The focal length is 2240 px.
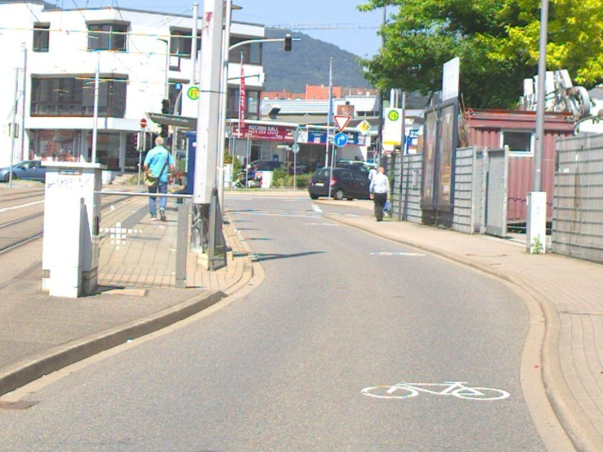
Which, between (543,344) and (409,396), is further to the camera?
(543,344)

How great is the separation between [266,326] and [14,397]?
7.01 m

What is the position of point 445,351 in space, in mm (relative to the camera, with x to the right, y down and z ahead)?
(1171, 1016, 18308)

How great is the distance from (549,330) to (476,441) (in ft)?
28.1

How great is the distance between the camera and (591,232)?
3814 cm

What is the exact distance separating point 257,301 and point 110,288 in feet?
6.08

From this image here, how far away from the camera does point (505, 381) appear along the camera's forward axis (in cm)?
1585

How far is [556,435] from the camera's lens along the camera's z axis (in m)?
12.8

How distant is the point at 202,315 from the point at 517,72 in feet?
168

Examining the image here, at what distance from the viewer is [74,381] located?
50.9ft

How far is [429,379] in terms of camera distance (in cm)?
1594

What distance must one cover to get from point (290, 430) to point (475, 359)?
5.21 metres

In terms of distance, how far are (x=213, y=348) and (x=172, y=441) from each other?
6529 millimetres

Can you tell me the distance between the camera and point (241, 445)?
12.0 meters

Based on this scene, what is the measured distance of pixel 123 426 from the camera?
42.3ft

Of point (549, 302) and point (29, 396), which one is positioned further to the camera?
point (549, 302)

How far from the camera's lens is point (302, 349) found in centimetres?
1850

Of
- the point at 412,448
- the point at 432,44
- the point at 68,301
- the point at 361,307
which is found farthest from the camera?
the point at 432,44

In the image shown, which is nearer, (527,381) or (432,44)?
(527,381)

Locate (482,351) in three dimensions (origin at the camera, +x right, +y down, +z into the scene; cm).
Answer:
(149, 103, 1852)

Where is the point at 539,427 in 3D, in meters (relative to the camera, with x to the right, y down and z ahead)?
(1.39, 1.17, 13.16)

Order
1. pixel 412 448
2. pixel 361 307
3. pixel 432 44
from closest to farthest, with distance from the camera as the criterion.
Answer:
pixel 412 448
pixel 361 307
pixel 432 44

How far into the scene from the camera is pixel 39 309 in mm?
20372
